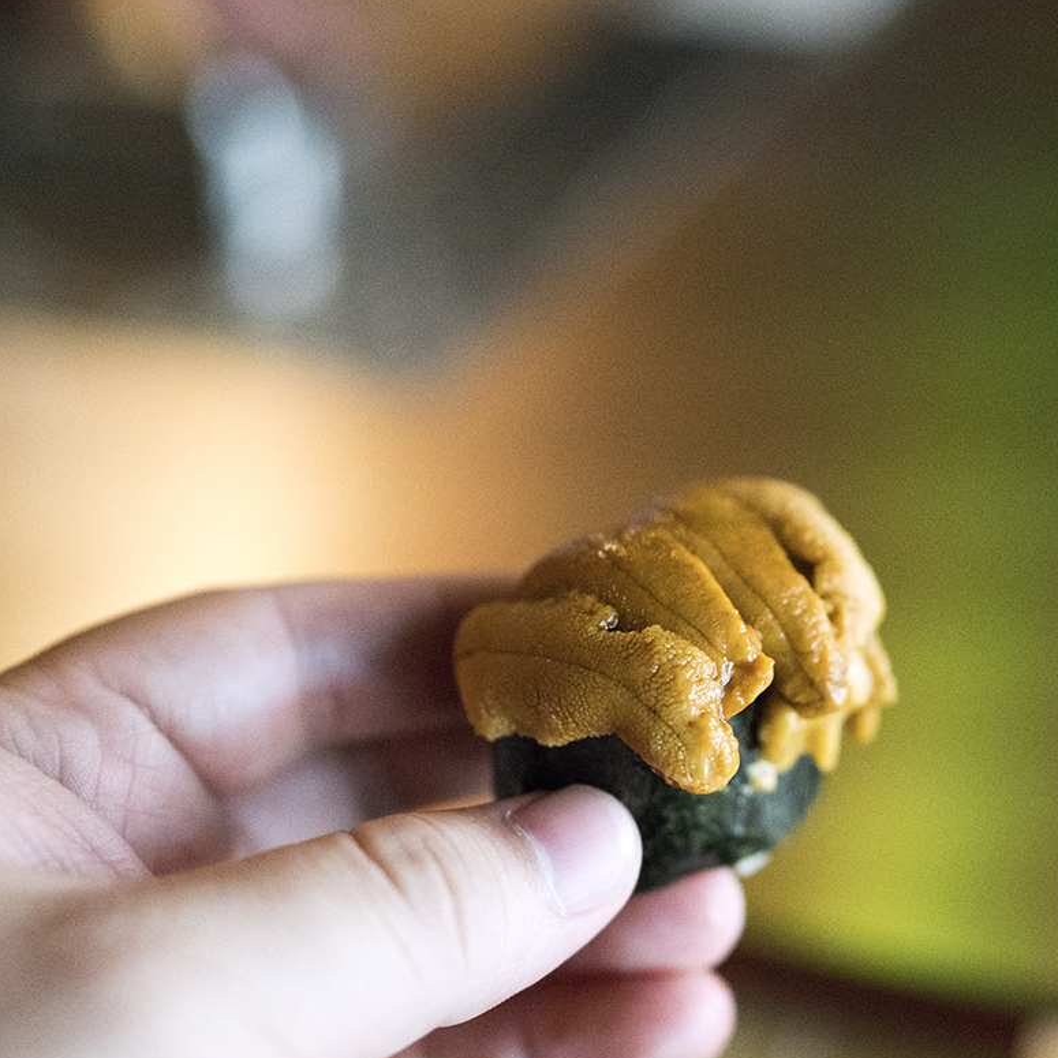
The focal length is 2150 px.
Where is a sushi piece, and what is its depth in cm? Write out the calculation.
Position in the image: (687, 668)
Endpoints: (482, 733), (883, 606)
Size in pixels = √((883 - 482)² + (733 - 606)²) = 421 px
True size ≈ 4.7 cm
Distance = focal length × true size / size in pixels = 2150 × 4.7 / 421 = 24.0 cm
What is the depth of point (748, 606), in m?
0.236
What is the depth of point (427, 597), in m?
0.301
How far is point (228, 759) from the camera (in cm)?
29.0
